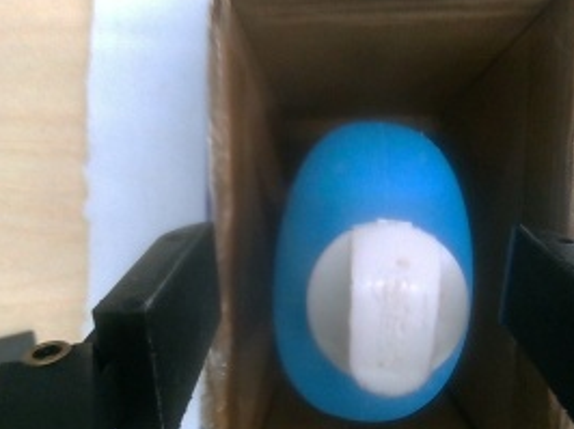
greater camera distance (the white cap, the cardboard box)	the cardboard box
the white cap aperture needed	3 centimeters
